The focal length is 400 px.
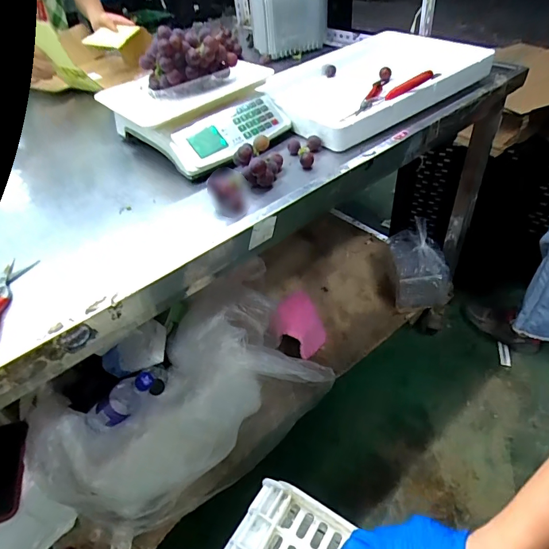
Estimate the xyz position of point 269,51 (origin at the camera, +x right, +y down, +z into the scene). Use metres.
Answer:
(-0.016, -0.670, 1.204)

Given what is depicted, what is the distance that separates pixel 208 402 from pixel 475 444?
78.8 centimetres

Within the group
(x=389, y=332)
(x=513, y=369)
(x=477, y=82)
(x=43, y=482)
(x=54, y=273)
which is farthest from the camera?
(x=513, y=369)

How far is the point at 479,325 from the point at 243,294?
34.68 inches

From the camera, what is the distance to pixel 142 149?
0.817 m

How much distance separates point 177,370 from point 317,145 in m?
0.564

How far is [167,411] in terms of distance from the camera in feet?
2.525

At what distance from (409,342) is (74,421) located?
3.313 ft

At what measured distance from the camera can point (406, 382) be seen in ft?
4.318

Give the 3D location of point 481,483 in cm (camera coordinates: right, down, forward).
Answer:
(53.4, 54.0, 103.5)

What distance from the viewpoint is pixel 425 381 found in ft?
4.338

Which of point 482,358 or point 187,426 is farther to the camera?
point 482,358

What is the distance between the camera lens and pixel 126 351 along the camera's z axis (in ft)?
2.680

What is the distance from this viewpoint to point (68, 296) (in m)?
0.527

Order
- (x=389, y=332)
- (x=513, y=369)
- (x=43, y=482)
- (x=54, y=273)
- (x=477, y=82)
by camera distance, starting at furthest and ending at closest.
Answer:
(x=513, y=369) > (x=389, y=332) > (x=477, y=82) > (x=43, y=482) > (x=54, y=273)

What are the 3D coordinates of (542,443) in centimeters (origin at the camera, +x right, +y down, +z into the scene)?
(72.8, 45.8, 108.9)

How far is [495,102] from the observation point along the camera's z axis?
30.58 inches

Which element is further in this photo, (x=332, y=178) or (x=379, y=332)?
(x=379, y=332)

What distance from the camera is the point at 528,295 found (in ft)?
3.653

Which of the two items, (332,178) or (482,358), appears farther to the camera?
(482,358)

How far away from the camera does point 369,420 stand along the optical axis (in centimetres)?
125.5

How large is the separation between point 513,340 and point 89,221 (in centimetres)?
125.7

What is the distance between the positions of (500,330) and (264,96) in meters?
1.081
